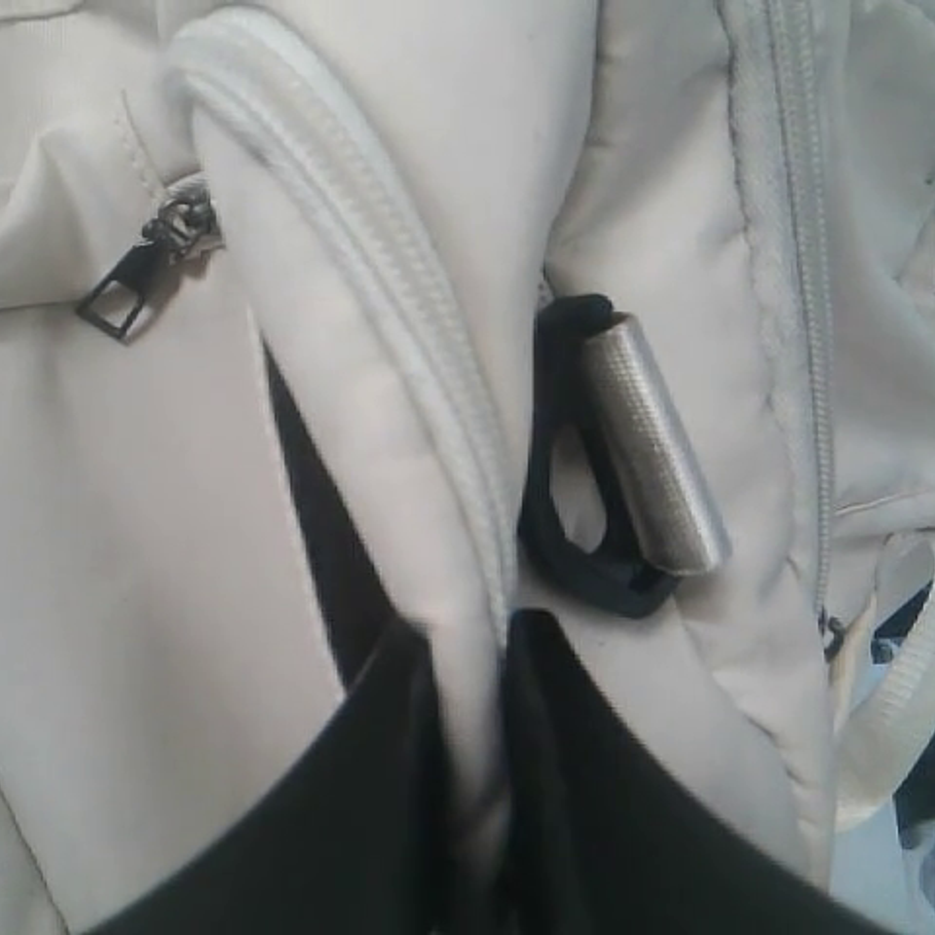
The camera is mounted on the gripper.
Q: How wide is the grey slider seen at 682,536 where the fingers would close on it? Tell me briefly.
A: 0.4 inches wide.
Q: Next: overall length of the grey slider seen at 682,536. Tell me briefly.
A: I make the grey slider seen at 682,536 about 1.6 inches.
